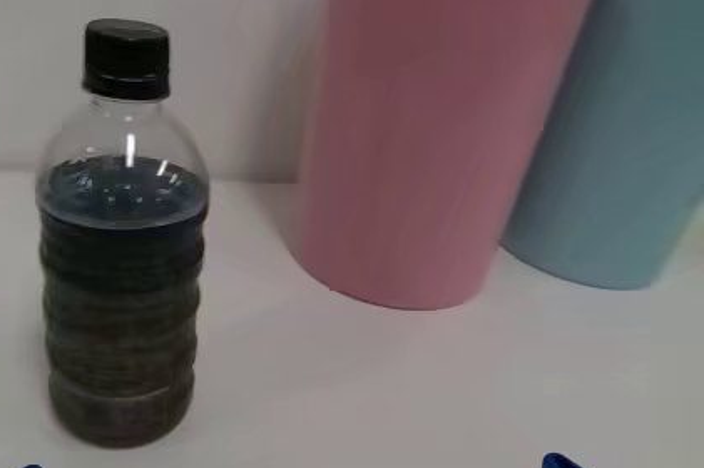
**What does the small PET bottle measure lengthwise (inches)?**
~7.1 in

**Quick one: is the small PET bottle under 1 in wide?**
no

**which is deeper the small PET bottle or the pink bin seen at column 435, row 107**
the pink bin

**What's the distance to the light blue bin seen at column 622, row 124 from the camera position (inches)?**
~17.0 in

